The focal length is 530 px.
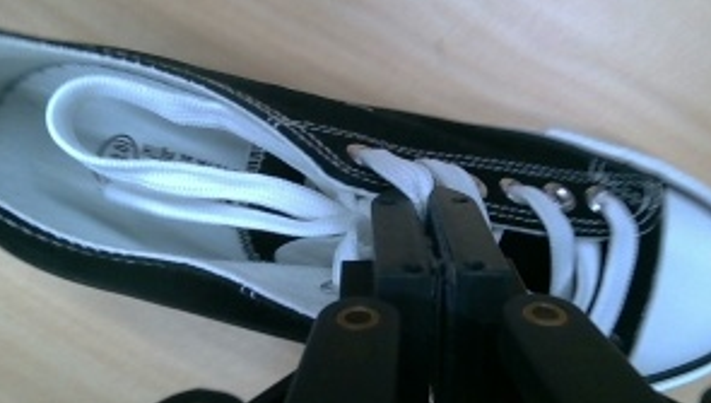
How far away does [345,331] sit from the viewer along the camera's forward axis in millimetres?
68

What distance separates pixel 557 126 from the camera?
19.6 centimetres

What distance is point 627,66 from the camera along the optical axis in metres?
0.194

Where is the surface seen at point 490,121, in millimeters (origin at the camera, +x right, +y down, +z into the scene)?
(51, -30, 196)

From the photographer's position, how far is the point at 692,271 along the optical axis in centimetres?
19.8

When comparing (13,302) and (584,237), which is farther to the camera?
(13,302)

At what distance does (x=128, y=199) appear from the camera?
0.156 m

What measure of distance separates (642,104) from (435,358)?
163 millimetres

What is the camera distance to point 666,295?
199 millimetres

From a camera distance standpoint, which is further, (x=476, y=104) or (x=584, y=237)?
(x=476, y=104)

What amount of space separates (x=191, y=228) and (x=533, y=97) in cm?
13.1

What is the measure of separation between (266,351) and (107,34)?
131 millimetres

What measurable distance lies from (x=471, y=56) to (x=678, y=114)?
0.083 meters

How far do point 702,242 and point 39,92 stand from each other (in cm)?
23.4

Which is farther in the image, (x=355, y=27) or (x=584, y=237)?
(x=355, y=27)

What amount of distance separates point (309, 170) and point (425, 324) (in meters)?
0.081

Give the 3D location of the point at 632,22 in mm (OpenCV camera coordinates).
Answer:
(106, -68, 193)

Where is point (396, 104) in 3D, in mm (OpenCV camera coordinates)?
(16, -36, 195)

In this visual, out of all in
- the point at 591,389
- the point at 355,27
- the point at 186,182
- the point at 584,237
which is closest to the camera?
the point at 591,389

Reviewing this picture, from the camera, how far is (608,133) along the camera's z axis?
7.71 inches

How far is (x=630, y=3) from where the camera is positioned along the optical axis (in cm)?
19.3

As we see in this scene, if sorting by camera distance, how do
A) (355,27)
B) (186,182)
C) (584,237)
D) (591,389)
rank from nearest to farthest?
(591,389), (186,182), (584,237), (355,27)

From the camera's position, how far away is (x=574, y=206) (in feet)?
0.554
